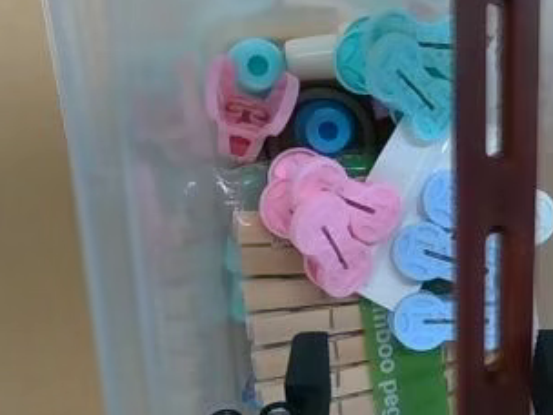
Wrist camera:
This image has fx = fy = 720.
Q1. Find the real distance, not the image one, between point 75,297 and point 66,202.
[1] 1.3 centimetres [2] 2.3 centimetres [3] 4.3 centimetres [4] 0.7 centimetres
A1. 3

Q2. Find the real distance, not the image one, between point 372,326 and point 310,319.
[1] 0.9 centimetres [2] 1.6 centimetres [3] 0.6 centimetres [4] 2.8 centimetres
A2. 4

Q3. Find the real distance, not the image one, between point 51,295 and point 428,368.
[1] 17.6 centimetres [2] 28.8 centimetres [3] 47.0 centimetres [4] 76.8 centimetres
A3. 1

